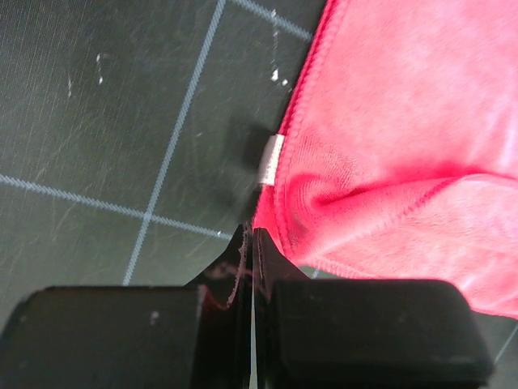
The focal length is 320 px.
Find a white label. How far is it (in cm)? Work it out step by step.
Pixel: (273, 146)
Endpoints: (264, 184), (276, 135)
Apparent size = √((276 − 264)² + (184 − 135)²) = 50 px
Physical size ≈ 2.5 cm
Depth = focal length × physical size ÷ apparent size = 320 × 2.5 ÷ 50 = 16.0 cm
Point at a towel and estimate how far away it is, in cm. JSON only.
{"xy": [396, 185], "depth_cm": 17.3}
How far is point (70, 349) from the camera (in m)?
0.030
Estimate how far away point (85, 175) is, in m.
0.143
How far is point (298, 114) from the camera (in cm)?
15.3
